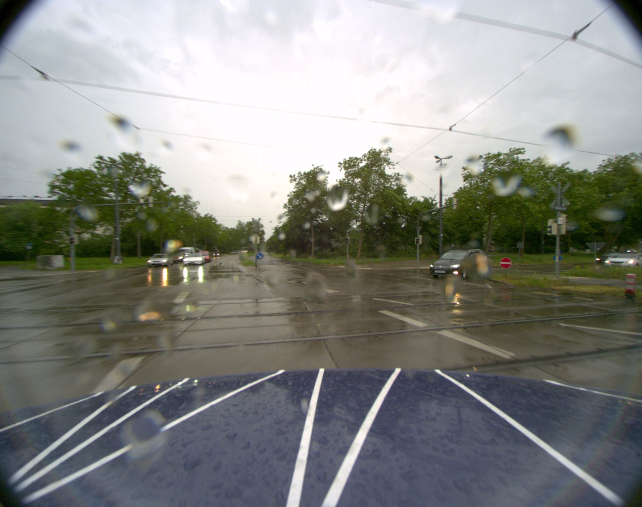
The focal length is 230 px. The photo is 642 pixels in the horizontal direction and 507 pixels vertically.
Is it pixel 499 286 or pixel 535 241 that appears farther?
pixel 535 241

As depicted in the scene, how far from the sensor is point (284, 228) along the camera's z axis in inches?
1844

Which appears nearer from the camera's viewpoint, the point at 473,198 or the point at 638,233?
the point at 473,198

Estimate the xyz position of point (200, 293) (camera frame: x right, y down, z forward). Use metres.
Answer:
(-4.70, 1.45, 8.68)

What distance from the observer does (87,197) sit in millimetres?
23302

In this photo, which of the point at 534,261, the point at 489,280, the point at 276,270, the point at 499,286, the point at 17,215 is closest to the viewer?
the point at 499,286

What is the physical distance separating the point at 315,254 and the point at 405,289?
100ft

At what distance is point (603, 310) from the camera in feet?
23.5

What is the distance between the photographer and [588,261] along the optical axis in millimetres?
30274

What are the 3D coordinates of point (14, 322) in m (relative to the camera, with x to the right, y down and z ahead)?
(-7.44, 1.62, 5.45)

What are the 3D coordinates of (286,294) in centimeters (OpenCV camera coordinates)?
(-132, 145, 836)

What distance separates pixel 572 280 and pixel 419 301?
12077 millimetres

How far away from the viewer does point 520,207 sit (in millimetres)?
22951

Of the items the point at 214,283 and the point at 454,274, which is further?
the point at 454,274

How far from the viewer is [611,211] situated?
33402 millimetres

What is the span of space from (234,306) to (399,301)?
17.8 feet

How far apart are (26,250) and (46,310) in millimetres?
45940

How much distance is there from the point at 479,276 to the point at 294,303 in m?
13.7

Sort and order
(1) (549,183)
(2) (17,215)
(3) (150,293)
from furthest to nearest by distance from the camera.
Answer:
(2) (17,215) → (1) (549,183) → (3) (150,293)

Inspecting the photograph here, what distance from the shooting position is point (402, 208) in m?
28.4

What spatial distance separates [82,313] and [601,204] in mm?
61828

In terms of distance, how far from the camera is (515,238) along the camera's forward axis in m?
43.2

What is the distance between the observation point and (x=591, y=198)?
31.9 metres
